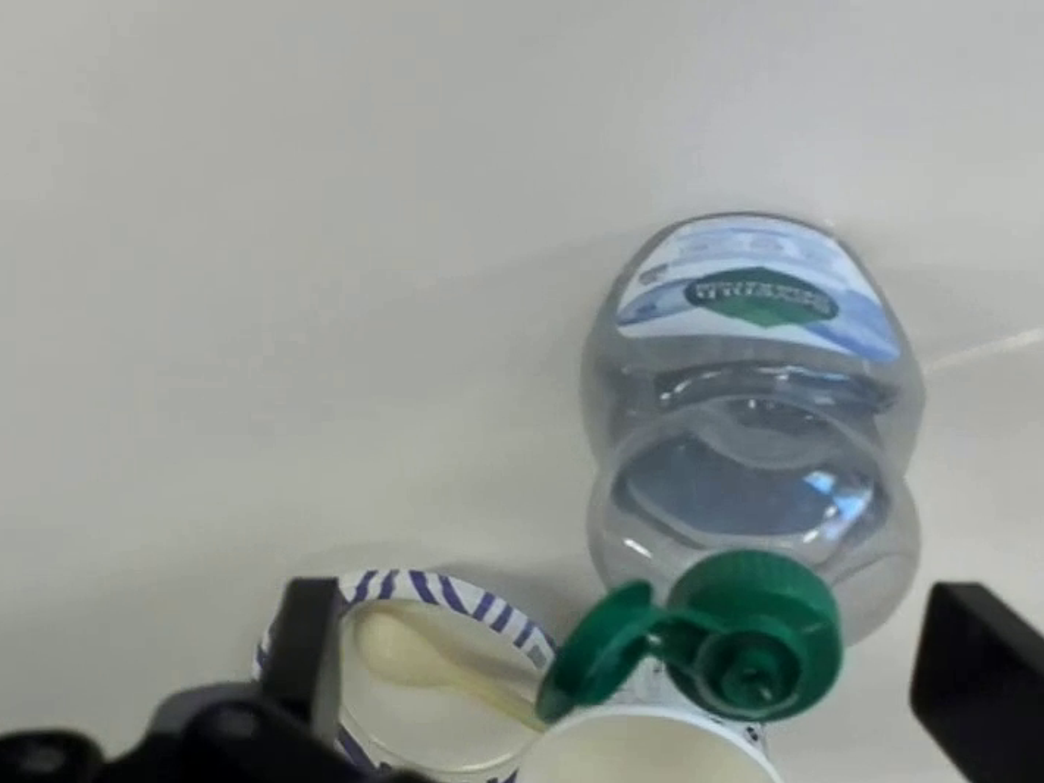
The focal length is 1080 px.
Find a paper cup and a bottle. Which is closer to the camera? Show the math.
Paper cup: pixel (646, 779), depth ≈ 33.9 cm
Bottle: pixel (751, 367), depth ≈ 22.9 cm
Depths: 22.9 < 33.9
Closer: bottle
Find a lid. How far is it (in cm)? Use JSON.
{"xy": [739, 636], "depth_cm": 17.0}
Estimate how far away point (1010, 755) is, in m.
0.134
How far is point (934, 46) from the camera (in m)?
0.321
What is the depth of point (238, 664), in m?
0.503
